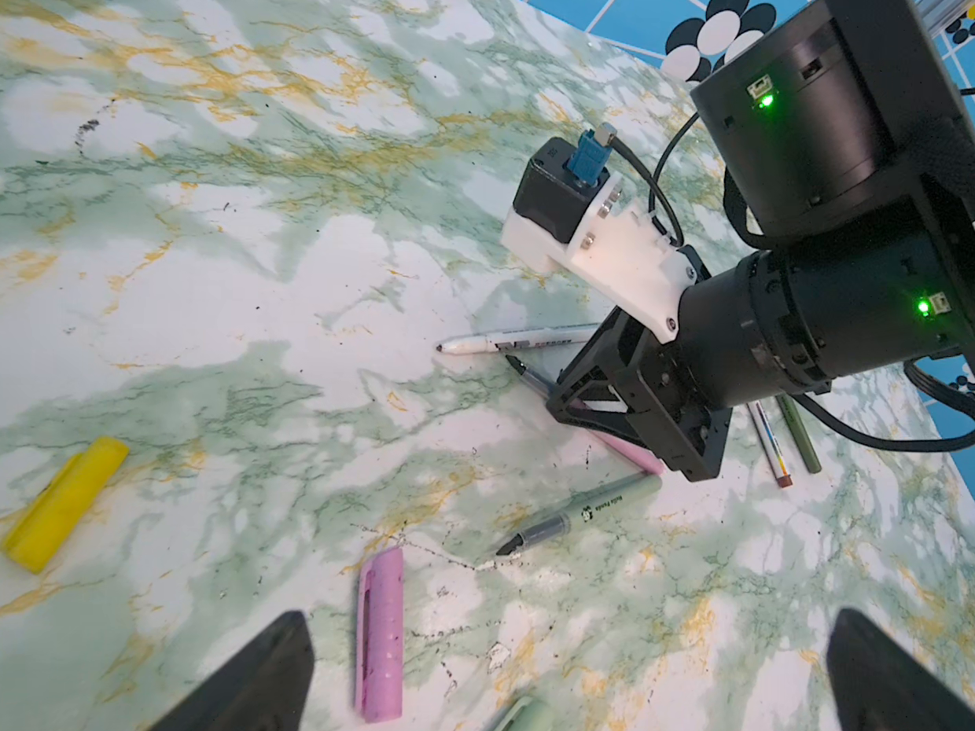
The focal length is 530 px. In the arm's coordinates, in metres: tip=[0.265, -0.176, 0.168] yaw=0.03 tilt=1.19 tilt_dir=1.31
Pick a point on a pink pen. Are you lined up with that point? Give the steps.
Pink pen: pixel (380, 601)
Going straight down, the gripper lands at: (326, 694)
Error right in the image ≈ 0.011 m
Error up in the image ≈ 0.030 m
Image right, in the arm's axes = (cos(yaw), sin(yaw)) = (cos(0.03), sin(0.03)) = (1.000, 0.030)
Image up, in the arm's axes = (-sin(yaw), cos(yaw)) = (-0.030, 1.000)
Move = error right × image right + error up × image up = 0.011 × (1.000, 0.030) + 0.030 × (-0.030, 1.000) = (0.010, 0.030) m
Goal = tip + move = (0.265, -0.176) + (0.010, 0.030) = (0.275, -0.146) m
Length of the move = √(0.010² + 0.030²) = 0.032 m
Lined up (within 0.02 m)? 0.032 ≥ 0.02, so no
